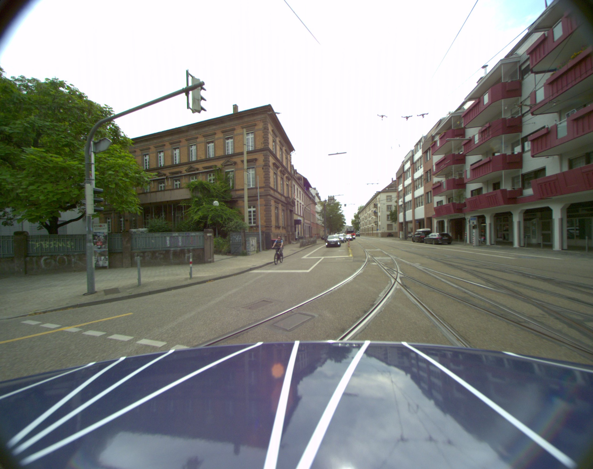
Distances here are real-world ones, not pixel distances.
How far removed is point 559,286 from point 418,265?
4.83m

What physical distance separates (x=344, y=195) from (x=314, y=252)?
785 inches

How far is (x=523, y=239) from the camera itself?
16535 millimetres

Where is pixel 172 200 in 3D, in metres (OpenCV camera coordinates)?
(-14.19, -4.07, 23.60)

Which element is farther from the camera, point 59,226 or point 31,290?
point 59,226

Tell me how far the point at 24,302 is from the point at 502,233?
3574cm

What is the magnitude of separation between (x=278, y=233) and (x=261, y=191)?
5394 mm

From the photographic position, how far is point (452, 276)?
7902mm

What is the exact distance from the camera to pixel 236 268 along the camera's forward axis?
11054 mm

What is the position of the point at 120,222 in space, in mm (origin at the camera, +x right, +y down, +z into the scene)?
(-22880, -1864, 26853)

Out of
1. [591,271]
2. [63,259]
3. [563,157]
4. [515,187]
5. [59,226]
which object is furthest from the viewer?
[59,226]

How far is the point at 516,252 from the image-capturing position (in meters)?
15.2

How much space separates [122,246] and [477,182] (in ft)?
92.3

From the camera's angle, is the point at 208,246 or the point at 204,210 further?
the point at 204,210

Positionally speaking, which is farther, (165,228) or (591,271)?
(165,228)

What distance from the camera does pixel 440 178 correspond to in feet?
91.1

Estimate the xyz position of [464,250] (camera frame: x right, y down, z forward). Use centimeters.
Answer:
(1418, 119, 1773)

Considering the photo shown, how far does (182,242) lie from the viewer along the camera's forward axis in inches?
448

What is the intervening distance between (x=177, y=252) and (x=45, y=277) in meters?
5.04

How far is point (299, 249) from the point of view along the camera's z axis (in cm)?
2394

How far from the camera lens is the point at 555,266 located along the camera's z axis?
30.7 ft

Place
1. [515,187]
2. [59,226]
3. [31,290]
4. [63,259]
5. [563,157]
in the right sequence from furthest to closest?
[59,226]
[515,187]
[563,157]
[63,259]
[31,290]

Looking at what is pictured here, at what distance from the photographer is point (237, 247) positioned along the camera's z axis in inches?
635
